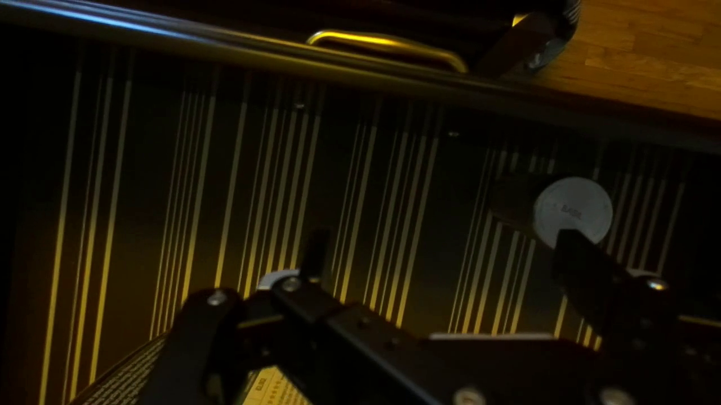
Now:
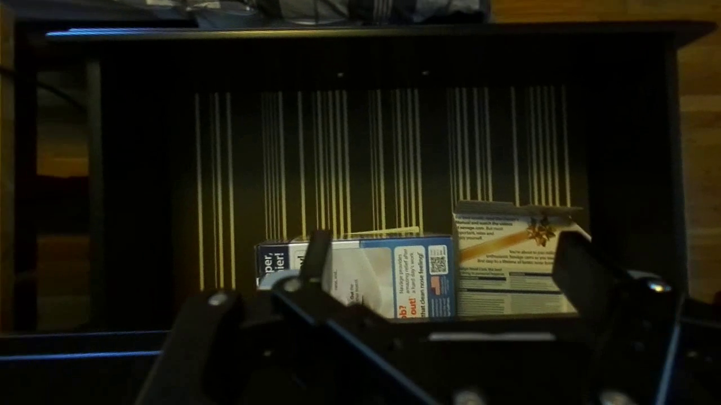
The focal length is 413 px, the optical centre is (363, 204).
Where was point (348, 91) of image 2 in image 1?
[323, 121]
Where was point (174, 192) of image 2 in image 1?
[22, 223]
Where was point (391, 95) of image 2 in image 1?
[392, 140]
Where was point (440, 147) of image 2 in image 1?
[453, 238]
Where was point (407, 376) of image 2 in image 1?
on the gripper
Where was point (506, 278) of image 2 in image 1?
out of view
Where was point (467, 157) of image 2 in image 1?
[491, 263]
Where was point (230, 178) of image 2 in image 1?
[112, 218]
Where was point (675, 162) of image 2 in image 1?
out of view
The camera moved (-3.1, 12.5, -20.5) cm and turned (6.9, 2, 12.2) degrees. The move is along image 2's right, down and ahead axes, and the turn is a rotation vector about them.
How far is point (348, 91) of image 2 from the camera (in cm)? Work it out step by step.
Match in image 1: (323, 121)
Lens distortion: small
Corrected for the turn = (323, 121) rotated by (-6.9, -2, -12.2) degrees = (298, 183)
Disparity in y = 183 - 91 = 92 px
Pixels from centre = 183 - 204 = -21 px
Depth = (focal length * move down - pixels from centre * move ahead) / disparity = (413 * 12.5 - (-21) * (-20.5)) / 92 = (5162.5 - 430.5) / 92 = 4732 / 92 = 51.4 cm
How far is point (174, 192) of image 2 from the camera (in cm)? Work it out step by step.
Match in image 1: (22, 223)
Lens distortion: small
Corrected for the turn = (22, 223) rotated by (-6.9, -2, -12.2) degrees = (6, 352)
Disparity in x = 6 - 174 = -168 px
Pixels from centre = 6 - 363 = -357 px
Depth = (focal length * move right - pixels from centre * move ahead) / disparity = (413 * (-3.1) - (-357) * (-20.5)) / (-168) = (-1280.3 - 7318.5) / (-168) = -8598.8 / (-168) = 51.2 cm
